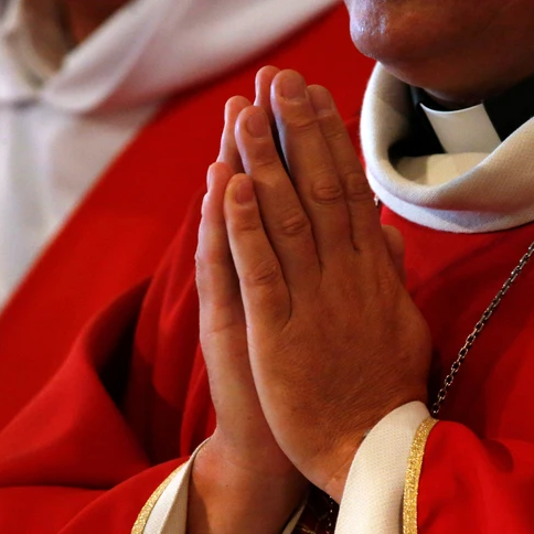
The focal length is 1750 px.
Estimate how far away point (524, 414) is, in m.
0.744
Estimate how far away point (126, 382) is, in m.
0.886
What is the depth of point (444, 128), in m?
0.806
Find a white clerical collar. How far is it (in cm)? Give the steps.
Pixel: (463, 129)
Endpoints: (420, 108), (500, 140)
Span in pixels = √((500 − 420)² + (140 − 108)²) = 86 px
True span ≈ 3.9 cm
Depth = focal length × true span / span in pixels = 1750 × 3.9 / 86 = 79.4 cm
